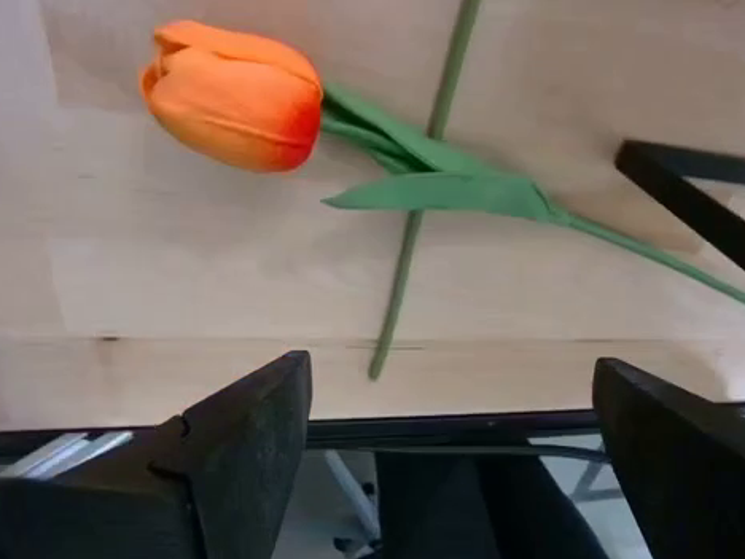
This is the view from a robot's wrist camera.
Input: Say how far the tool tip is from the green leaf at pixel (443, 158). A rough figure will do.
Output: 86 mm
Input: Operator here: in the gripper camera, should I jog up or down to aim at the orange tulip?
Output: Up
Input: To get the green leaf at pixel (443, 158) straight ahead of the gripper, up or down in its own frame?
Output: Up
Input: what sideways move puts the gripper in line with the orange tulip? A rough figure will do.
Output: Left by 53 mm
